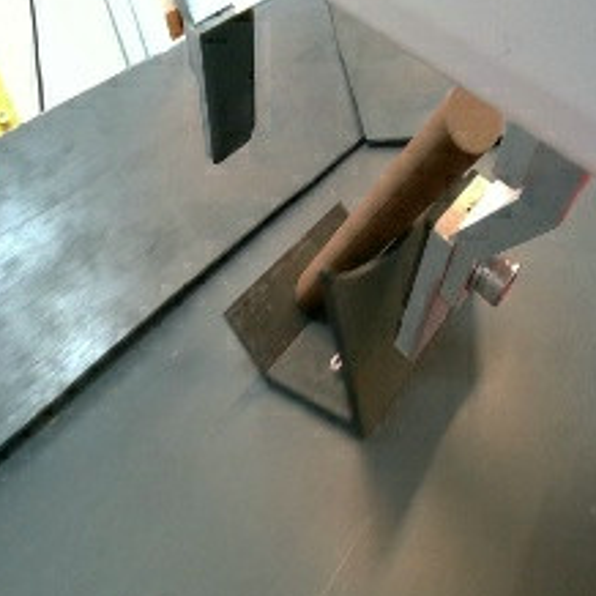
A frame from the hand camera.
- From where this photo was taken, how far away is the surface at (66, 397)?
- 34 centimeters
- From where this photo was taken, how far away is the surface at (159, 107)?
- 45 centimeters
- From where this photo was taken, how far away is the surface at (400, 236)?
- 22 centimeters
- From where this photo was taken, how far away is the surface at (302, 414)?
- 25 centimeters
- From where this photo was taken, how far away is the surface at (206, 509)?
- 22 centimeters
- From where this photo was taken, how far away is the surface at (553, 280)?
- 26 centimeters
